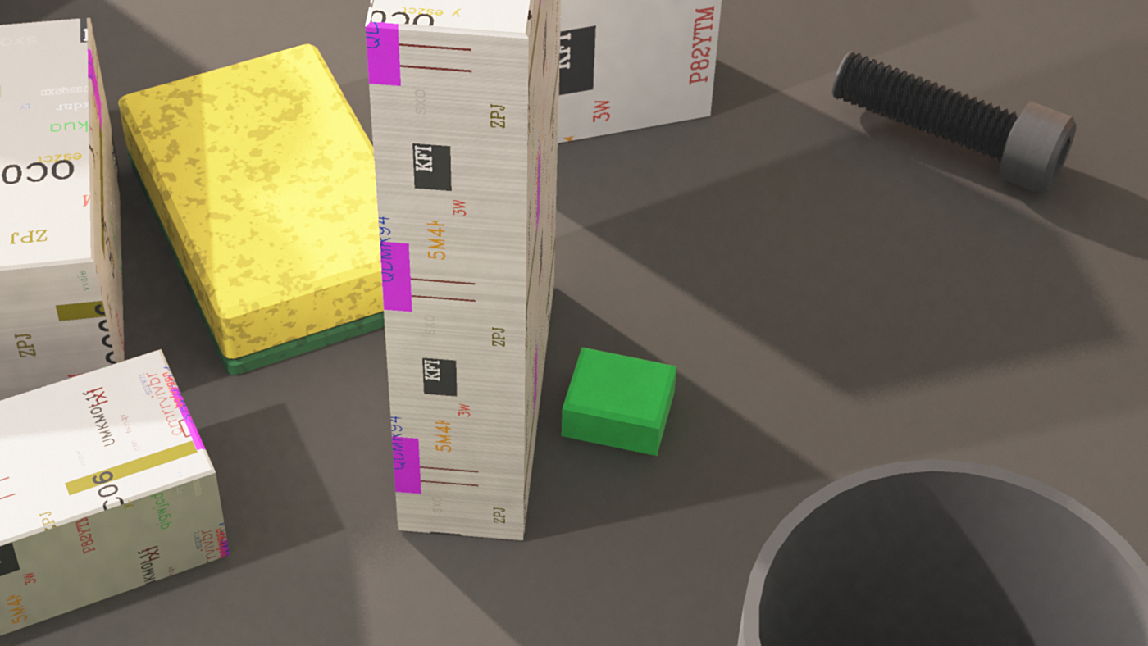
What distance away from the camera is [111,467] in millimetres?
528

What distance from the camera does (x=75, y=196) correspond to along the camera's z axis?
0.56 metres

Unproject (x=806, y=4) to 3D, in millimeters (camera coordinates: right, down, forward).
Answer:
(76, -105, 706)

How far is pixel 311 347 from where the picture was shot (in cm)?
60.0

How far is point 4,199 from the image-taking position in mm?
554

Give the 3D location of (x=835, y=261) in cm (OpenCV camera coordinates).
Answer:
(7.7, -1.8, 63.0)

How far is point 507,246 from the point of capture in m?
0.48

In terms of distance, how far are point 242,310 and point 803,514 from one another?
203mm

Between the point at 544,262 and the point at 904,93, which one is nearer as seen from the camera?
the point at 544,262

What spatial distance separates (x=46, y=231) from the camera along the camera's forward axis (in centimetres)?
54.7

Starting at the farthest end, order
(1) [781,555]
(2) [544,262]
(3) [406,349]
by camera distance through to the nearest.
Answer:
(2) [544,262]
(3) [406,349]
(1) [781,555]

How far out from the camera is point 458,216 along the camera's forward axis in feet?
1.54

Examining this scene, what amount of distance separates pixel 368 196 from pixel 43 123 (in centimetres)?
9.2

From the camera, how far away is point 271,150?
61.7 centimetres

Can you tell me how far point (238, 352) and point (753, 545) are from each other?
0.492 feet

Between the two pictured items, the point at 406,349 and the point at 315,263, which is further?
the point at 315,263

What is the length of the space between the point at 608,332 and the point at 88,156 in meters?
0.15
